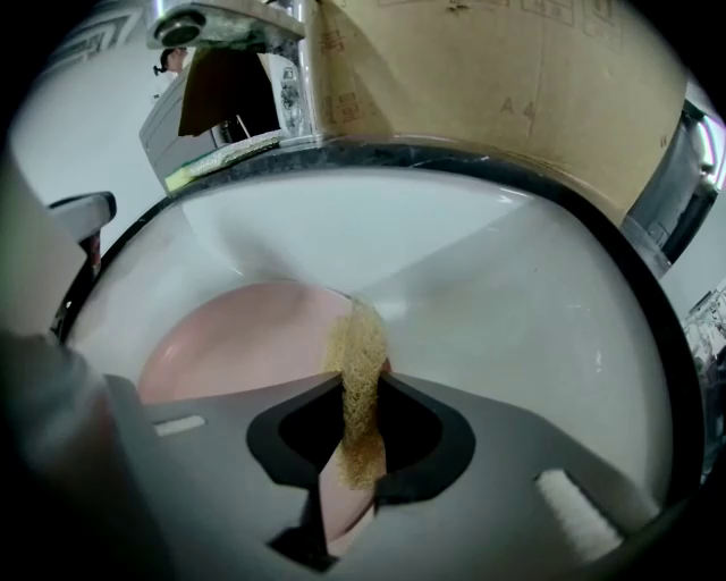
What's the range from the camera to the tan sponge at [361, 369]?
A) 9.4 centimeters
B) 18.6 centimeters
A)
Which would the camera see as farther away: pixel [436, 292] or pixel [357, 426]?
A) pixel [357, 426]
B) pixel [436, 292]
B)
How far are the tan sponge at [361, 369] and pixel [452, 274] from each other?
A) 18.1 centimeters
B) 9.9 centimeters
B)
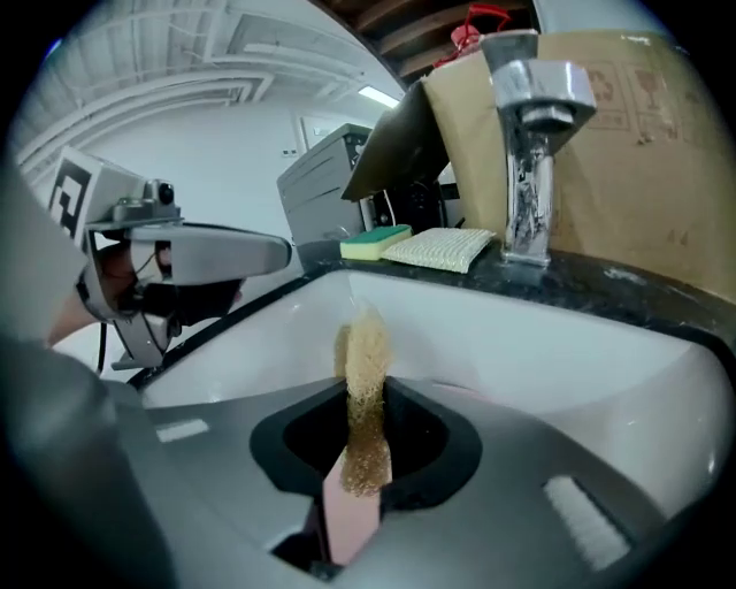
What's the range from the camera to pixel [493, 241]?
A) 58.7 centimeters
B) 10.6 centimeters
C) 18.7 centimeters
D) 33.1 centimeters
C)
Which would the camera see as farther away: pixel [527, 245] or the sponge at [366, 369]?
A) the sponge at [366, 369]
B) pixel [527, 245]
B)
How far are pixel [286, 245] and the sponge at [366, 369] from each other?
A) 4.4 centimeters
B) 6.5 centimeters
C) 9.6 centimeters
C)
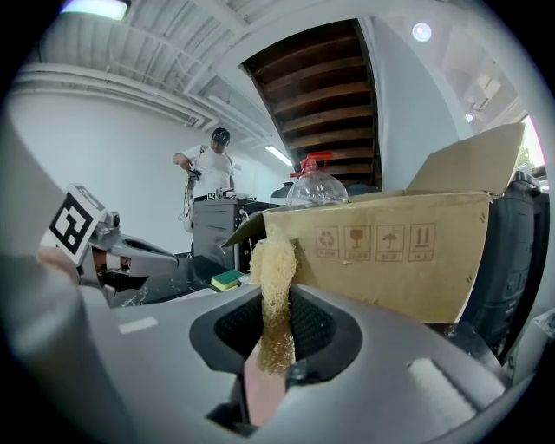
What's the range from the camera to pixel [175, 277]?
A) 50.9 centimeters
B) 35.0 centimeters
B)
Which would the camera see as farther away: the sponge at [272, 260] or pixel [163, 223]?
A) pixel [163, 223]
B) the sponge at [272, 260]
A)
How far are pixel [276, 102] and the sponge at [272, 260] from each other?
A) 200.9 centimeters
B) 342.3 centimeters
A)
